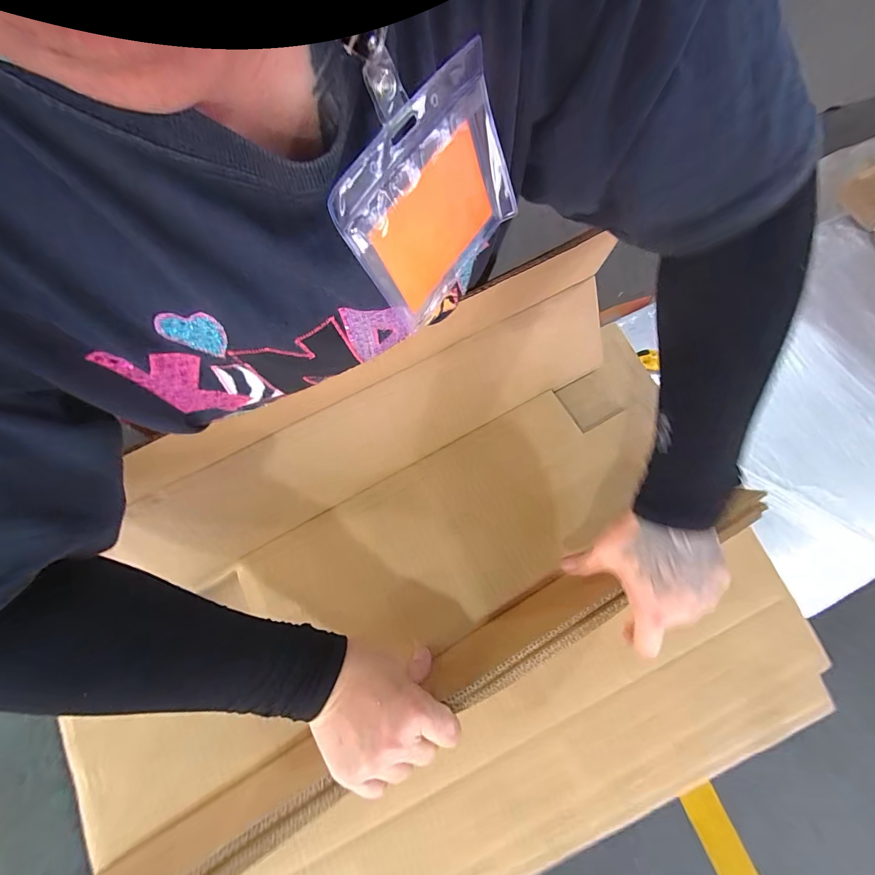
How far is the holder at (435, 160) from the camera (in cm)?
19.0
